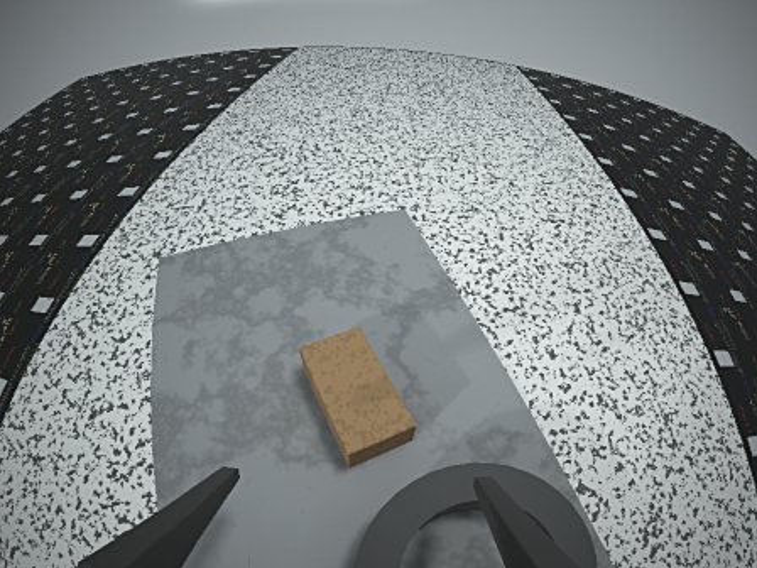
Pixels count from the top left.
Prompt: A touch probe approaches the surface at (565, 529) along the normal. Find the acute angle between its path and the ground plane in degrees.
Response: 90

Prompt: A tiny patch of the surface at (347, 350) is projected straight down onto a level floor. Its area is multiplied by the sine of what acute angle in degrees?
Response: 90

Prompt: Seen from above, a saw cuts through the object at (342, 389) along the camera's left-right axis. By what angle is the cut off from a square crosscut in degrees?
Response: 28

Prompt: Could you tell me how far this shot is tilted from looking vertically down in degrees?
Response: 45

